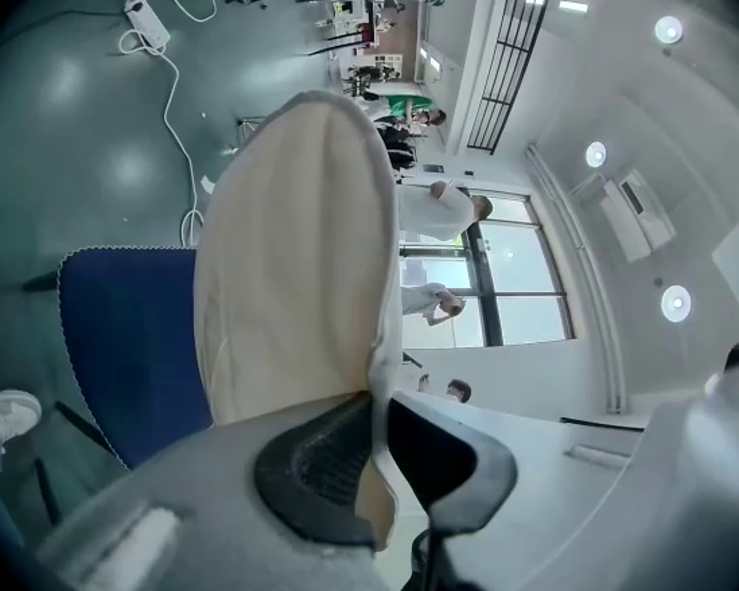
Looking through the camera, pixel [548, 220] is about 337 centimeters away.
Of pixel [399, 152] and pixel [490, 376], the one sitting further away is pixel [399, 152].
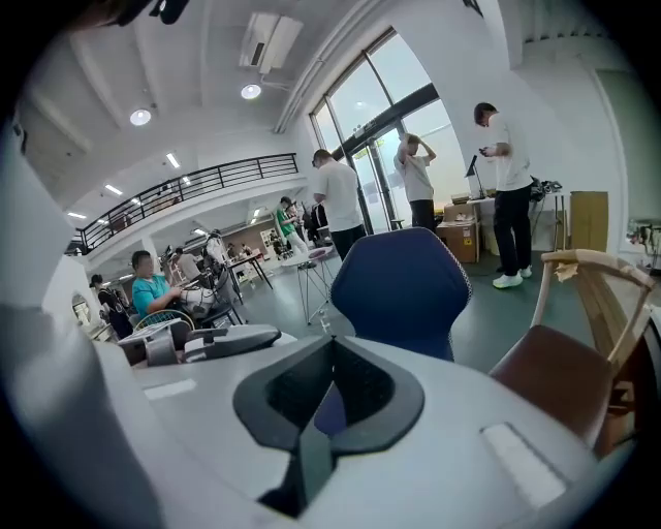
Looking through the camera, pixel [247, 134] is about 388 centimeters away.
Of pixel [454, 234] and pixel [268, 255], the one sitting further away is pixel [268, 255].
